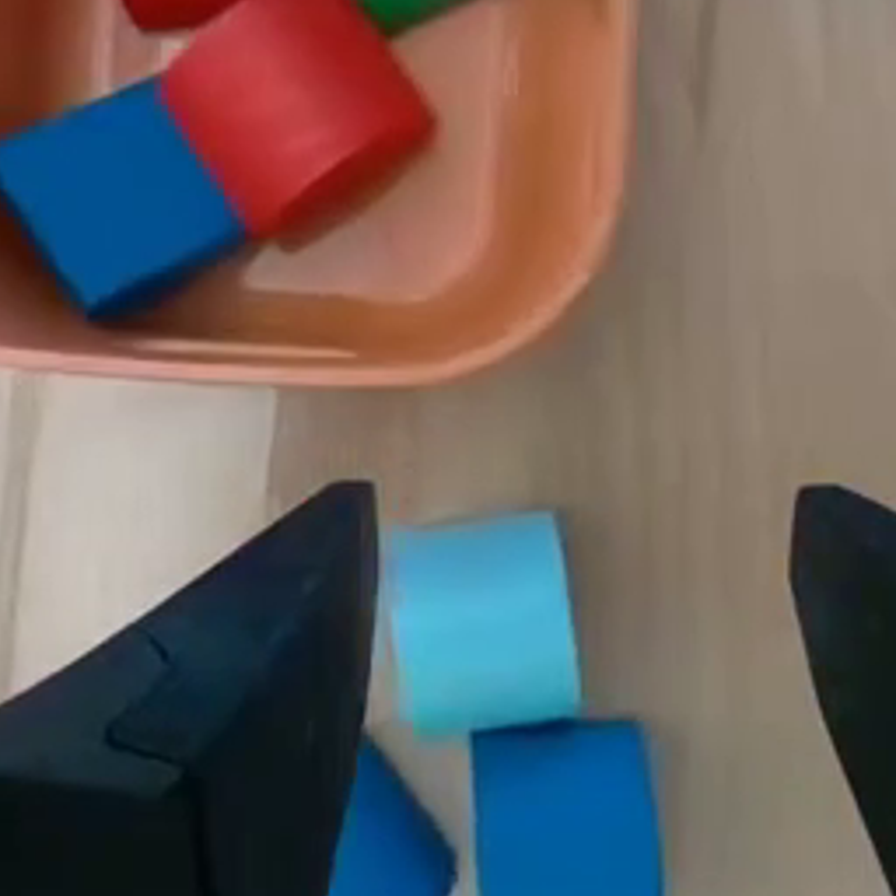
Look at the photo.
which way would the small red block @ [295, 99] have to go, left or right, to be in the middle of the frame horizontally?
right
Moving the small red block @ [295, 99] toward the light blue block @ [474, 572]: is that a move to the left or to the right in this view?
right
Based on the photo, is the light blue block @ [474, 572] too wide to grip with fingers that open to 6.2 centimetres?
no
In screen terms, is the light blue block @ [474, 572] up or down from the orange bowl @ [404, 295]?
down
Direction in the image for moving the small red block @ [295, 99] to the orange bowl @ [404, 295]? Answer up or down.
down
